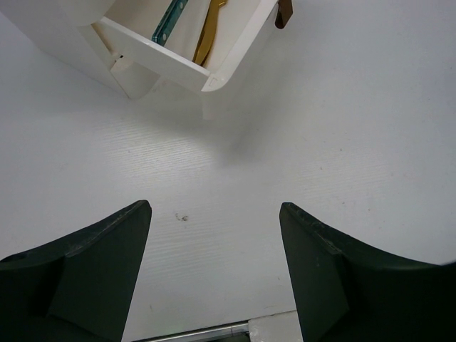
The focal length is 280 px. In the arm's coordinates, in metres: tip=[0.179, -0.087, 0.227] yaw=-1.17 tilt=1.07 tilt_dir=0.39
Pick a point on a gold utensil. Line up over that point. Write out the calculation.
Gold utensil: pixel (209, 28)
Where the gripper would land: (217, 219)
Offset right in the picture ≈ -0.010 m
Offset up in the picture ≈ 0.206 m
Picture right, in the arm's axes = (cos(yaw), sin(yaw)) = (cos(-1.17), sin(-1.17)) = (0.390, -0.921)
Picture up, in the arm's axes = (-sin(yaw), cos(yaw)) = (0.921, 0.390)
Move = offset right * picture right + offset up * picture up = -0.010 * (0.390, -0.921) + 0.206 * (0.921, 0.390) = (0.186, 0.090) m
Target = tip + move = (0.179, -0.087) + (0.186, 0.090) = (0.365, 0.003) m
Length of the move = sqrt(0.186^2 + 0.090^2) = 0.207 m
Already lined up (within 0.02 m)? 0.207 >= 0.02, so no
